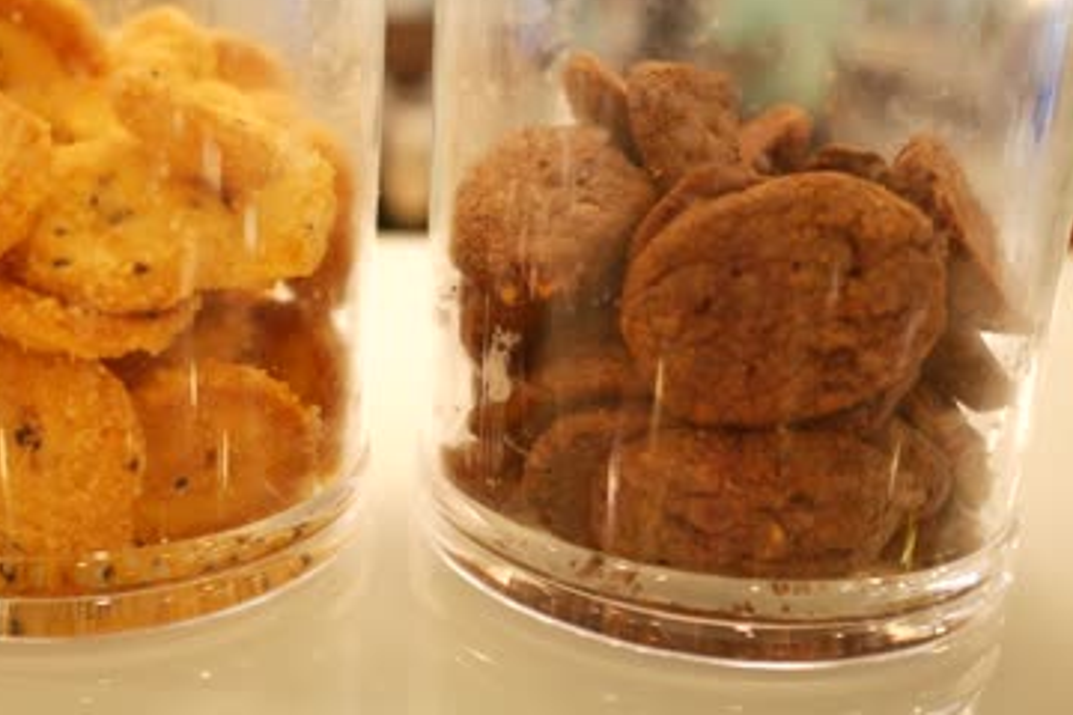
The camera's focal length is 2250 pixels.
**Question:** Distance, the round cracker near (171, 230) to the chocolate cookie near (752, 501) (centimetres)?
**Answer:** approx 11.5 cm

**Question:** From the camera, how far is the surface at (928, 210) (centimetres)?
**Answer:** 40.2 cm from the camera.

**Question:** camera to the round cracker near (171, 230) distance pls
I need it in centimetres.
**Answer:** The depth is 40.7 cm.

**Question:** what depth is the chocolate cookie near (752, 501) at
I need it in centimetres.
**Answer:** It's roughly 40.2 cm from the lens.

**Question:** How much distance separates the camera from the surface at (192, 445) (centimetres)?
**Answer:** 41.5 cm.

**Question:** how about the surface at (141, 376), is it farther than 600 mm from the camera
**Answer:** No.

